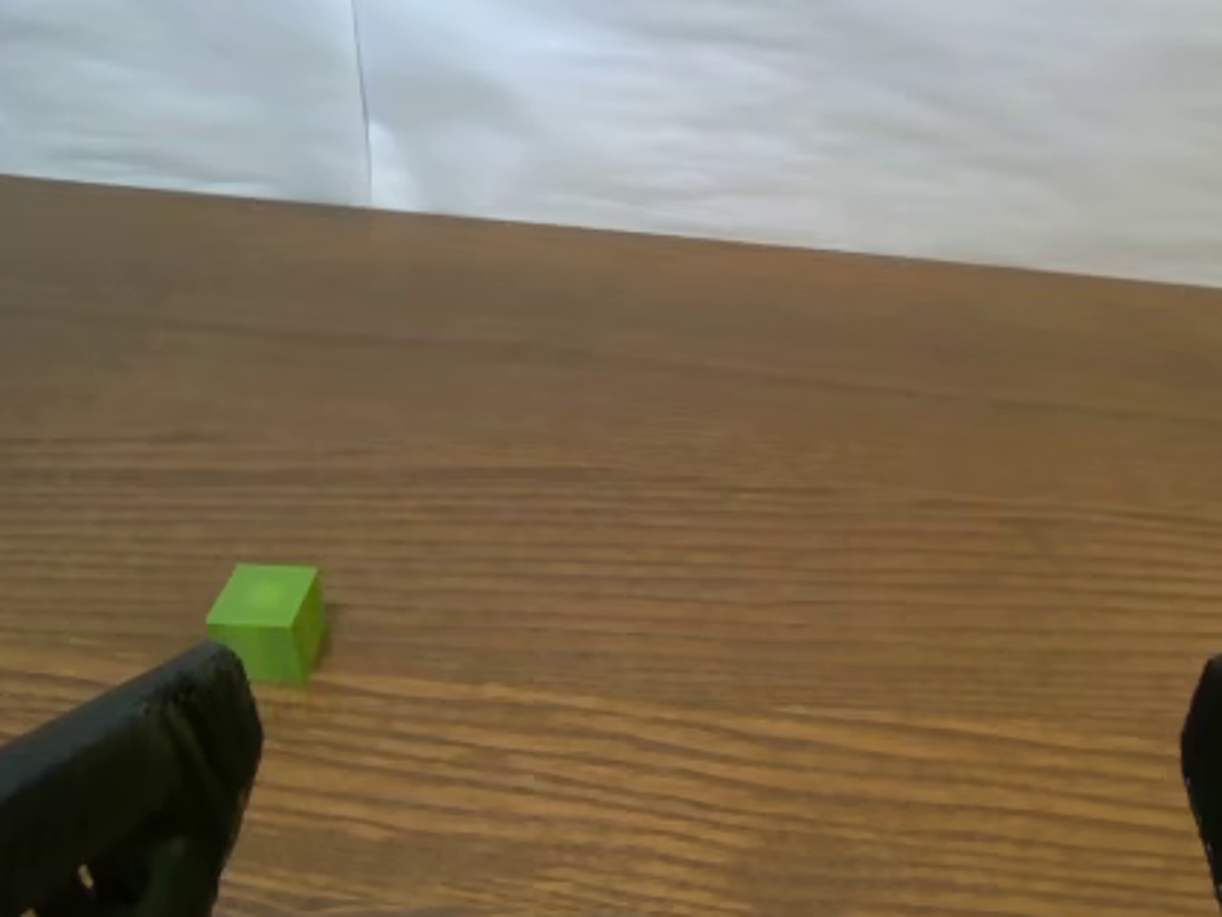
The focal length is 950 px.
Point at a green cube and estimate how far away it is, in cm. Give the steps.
Location: (265, 622)
Edge pixels: (265, 567), (265, 680)
Apparent size = 680 - 567 = 113 px
True size ~ 3.6 cm
Distance = focal length * true size / apparent size = 950 * 3.6 / 113 = 30.3 cm
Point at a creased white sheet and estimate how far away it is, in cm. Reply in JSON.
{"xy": [65, 30], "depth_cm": 57.5}
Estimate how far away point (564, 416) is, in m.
0.451
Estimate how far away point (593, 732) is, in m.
0.300
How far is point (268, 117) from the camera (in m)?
0.603
